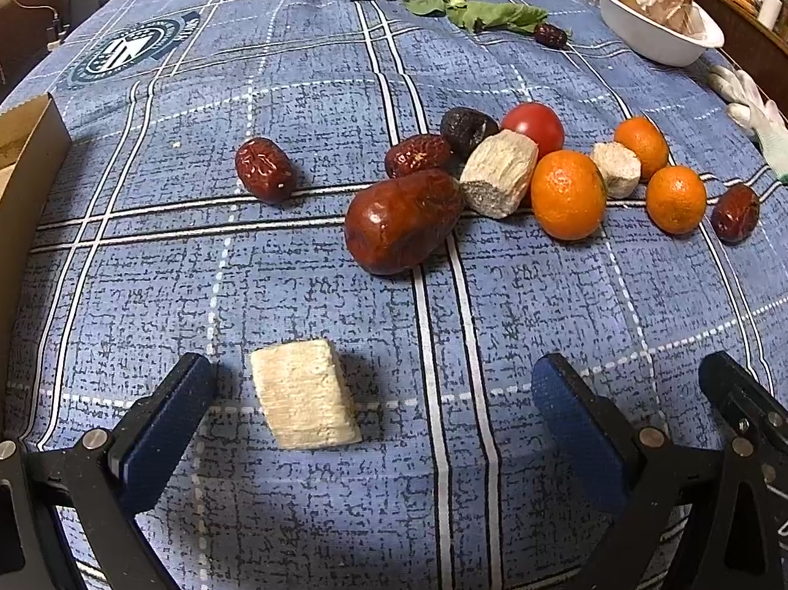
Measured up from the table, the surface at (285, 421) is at 2.3 cm.
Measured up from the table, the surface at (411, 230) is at 2.0 cm.
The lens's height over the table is 11.6 cm.
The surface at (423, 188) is 2.4 cm above the table.
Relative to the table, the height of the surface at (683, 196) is 2.4 cm.
